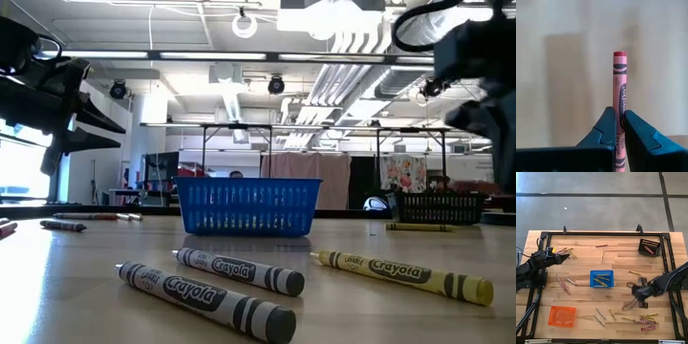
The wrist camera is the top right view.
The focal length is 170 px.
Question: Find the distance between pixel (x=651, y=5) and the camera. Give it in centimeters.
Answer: 15.7

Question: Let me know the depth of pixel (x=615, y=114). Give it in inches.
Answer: 3.8

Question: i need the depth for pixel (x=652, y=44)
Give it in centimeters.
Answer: 15.7

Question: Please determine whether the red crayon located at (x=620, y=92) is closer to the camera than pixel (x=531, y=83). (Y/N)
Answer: Y

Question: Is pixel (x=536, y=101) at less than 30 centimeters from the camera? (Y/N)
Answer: Y

